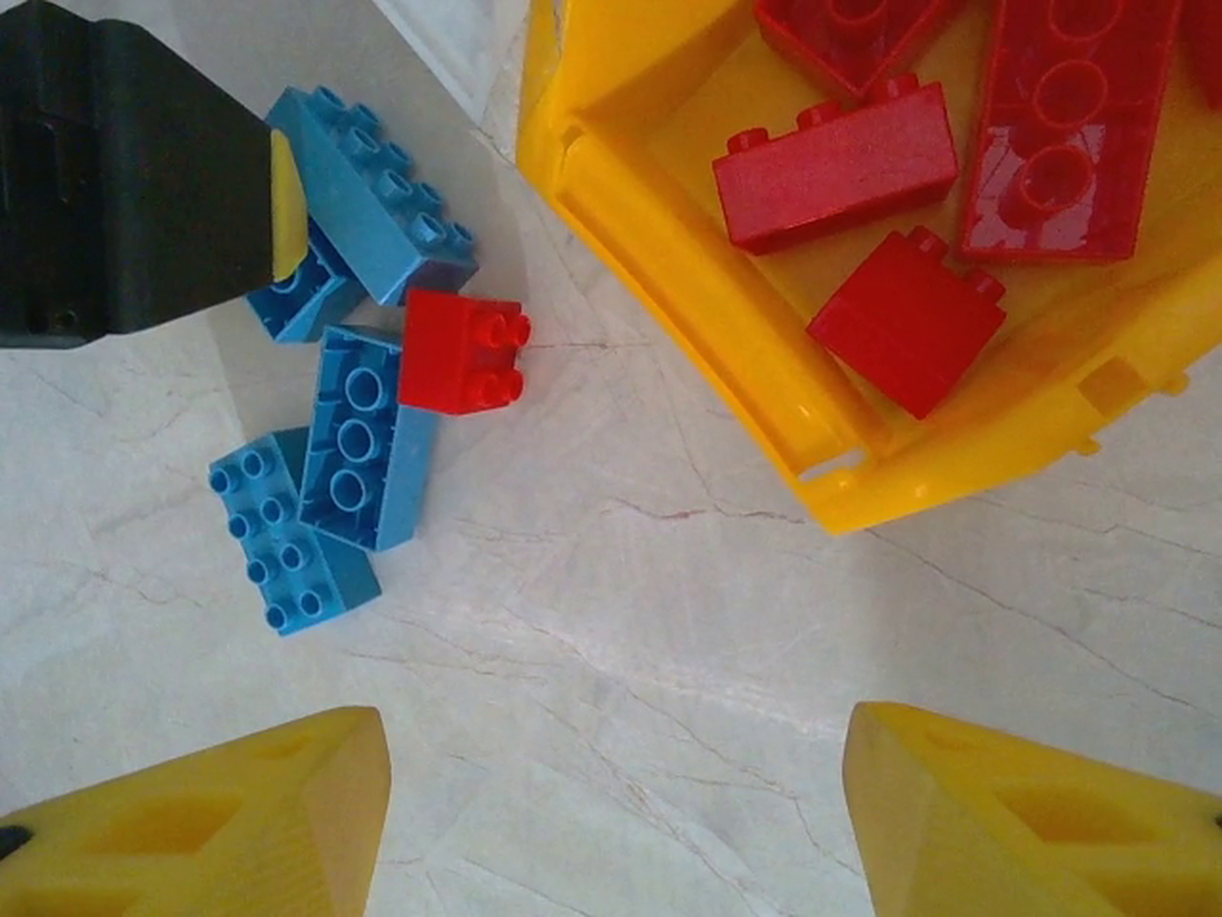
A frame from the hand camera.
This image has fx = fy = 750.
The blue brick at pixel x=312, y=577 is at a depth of 243mm.
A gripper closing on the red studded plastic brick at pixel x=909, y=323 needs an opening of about 31mm.
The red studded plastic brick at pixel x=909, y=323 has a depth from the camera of 160mm.
